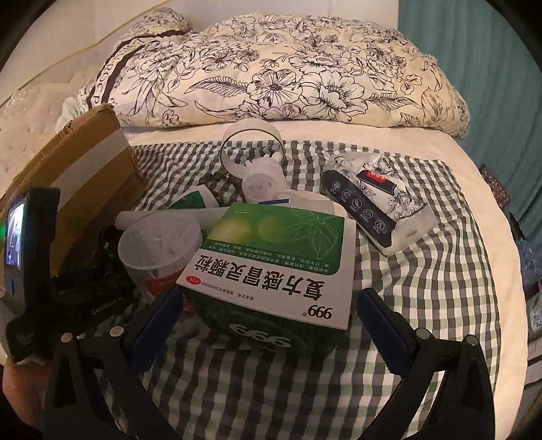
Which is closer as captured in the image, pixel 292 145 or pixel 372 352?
pixel 372 352

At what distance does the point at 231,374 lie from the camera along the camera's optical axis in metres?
0.130

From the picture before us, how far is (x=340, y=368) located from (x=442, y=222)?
198 millimetres

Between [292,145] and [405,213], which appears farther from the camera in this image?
[292,145]

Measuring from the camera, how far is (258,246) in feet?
0.368

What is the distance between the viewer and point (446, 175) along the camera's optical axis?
9.03 inches

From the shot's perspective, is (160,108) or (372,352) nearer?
(372,352)

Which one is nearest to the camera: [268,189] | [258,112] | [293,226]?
[293,226]

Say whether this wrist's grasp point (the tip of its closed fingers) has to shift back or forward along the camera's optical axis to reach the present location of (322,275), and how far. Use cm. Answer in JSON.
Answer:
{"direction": "back", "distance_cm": 3.4}

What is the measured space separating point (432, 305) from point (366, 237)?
101mm

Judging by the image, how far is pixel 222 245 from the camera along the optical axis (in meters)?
0.115

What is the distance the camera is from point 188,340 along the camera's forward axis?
14.8 centimetres

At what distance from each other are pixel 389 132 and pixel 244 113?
0.292m

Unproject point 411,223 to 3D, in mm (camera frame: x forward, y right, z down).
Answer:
(160, 129, -4)

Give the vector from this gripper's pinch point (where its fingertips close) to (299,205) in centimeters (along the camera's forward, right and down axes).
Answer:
(6.1, 2.6, -5.6)

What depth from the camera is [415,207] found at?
0.517 feet

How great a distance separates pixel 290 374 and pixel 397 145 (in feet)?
1.255

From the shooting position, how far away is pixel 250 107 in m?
0.354

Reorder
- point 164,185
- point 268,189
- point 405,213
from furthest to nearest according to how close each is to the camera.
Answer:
point 164,185
point 268,189
point 405,213

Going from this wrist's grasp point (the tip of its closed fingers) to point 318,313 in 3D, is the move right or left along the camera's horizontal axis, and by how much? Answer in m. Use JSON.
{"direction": "right", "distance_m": 0.019}

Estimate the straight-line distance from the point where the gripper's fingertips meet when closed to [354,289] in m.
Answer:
0.083

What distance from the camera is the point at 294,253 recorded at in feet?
0.351

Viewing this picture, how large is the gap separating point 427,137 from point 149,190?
55.6 centimetres

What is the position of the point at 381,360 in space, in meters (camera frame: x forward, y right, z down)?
(0.125, 0.088, 0.107)

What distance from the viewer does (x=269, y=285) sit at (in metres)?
0.095

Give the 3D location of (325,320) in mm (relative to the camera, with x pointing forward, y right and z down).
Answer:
(79, 23, 39)

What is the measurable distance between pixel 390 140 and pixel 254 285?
371 millimetres
